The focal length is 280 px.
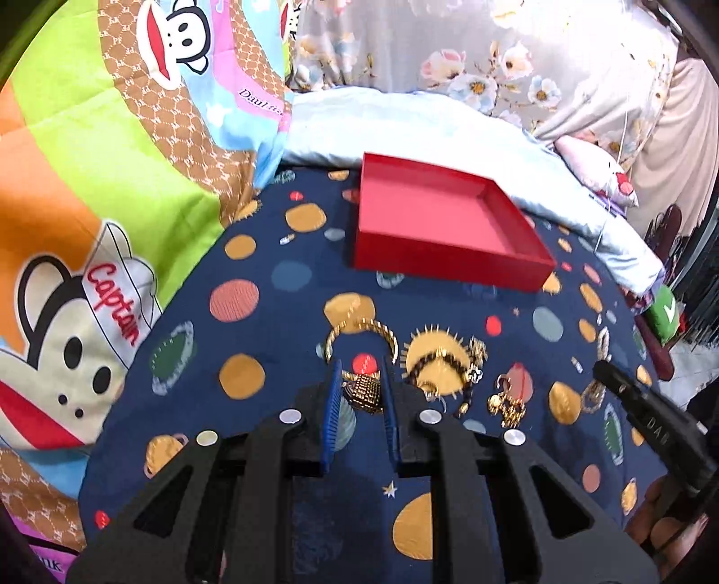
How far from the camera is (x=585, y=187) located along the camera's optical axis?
75.8cm

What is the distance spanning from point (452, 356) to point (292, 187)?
1.103 ft

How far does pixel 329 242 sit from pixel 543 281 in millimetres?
271

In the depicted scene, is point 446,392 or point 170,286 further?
point 170,286

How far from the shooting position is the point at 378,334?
23.8 cm

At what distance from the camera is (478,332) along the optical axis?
25.2 cm

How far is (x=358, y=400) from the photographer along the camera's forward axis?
11.8 cm

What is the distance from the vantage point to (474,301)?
0.915 feet

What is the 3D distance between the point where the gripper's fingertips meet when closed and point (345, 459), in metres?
0.086

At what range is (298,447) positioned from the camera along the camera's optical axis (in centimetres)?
6.9

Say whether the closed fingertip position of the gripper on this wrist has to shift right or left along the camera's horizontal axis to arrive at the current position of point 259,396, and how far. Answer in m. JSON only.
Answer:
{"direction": "left", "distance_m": 0.074}

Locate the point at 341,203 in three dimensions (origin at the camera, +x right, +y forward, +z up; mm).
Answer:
(-26, 378, 126)

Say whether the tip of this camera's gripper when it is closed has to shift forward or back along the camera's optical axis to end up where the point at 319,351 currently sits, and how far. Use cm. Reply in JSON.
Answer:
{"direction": "forward", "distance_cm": 8.8}

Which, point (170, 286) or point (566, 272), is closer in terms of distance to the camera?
point (170, 286)

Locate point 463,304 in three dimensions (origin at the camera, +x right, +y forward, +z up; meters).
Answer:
(0.108, 0.275, -0.013)

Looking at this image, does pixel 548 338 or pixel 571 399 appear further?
pixel 548 338

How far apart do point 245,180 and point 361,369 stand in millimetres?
316

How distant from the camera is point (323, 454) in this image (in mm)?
67

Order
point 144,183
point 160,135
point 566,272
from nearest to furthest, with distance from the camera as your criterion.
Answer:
point 144,183 < point 160,135 < point 566,272

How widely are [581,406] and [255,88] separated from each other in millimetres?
783

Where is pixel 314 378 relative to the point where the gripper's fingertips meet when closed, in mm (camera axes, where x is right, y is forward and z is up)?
(-34, 71, -31)

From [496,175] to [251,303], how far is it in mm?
533

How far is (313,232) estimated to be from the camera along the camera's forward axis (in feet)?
1.065

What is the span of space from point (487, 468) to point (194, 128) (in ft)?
1.476

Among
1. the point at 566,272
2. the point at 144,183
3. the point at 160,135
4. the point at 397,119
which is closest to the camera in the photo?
the point at 144,183

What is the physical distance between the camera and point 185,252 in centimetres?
26.1

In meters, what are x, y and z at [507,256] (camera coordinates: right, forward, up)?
(0.158, 0.264, 0.038)
